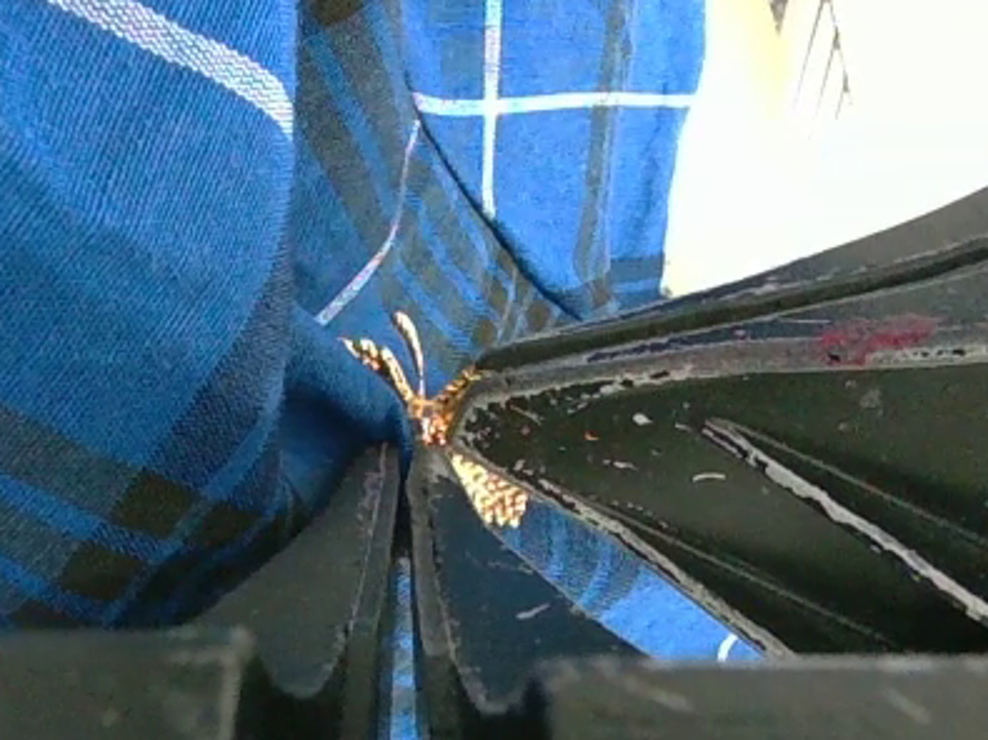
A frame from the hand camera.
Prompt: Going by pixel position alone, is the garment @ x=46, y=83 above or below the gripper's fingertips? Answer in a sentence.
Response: In the image, the garment @ x=46, y=83 is above the gripper's fingertips.

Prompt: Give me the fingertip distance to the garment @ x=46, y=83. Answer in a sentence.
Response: From the end effector fingertips to the garment @ x=46, y=83 it is 0.086 meters.

